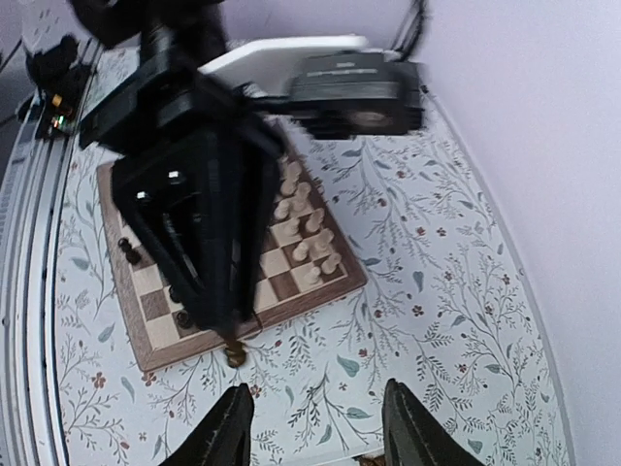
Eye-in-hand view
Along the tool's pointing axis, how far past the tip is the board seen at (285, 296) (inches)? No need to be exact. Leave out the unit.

10

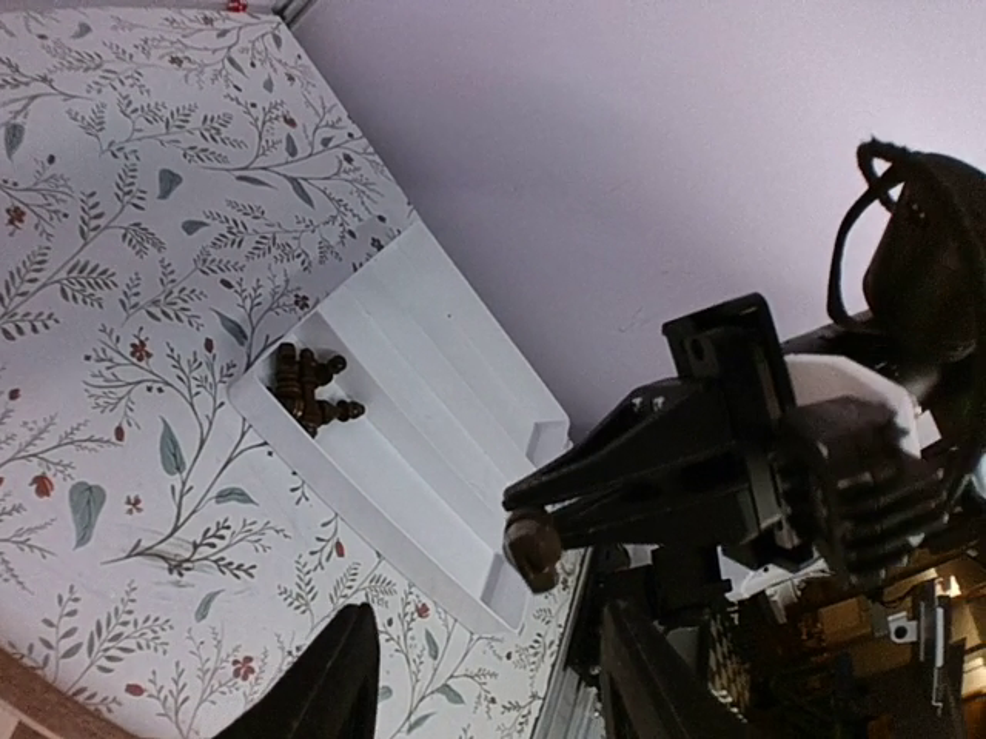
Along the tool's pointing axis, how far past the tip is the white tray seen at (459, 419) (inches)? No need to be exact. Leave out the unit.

13

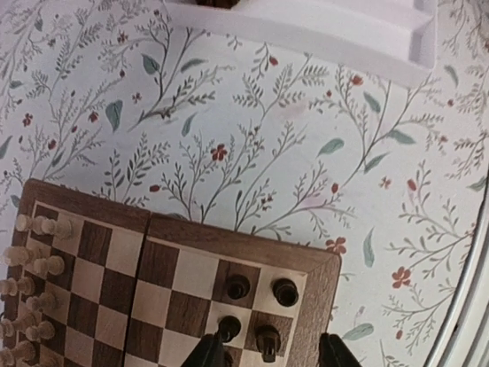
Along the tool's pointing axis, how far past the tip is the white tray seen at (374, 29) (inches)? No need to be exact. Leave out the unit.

10

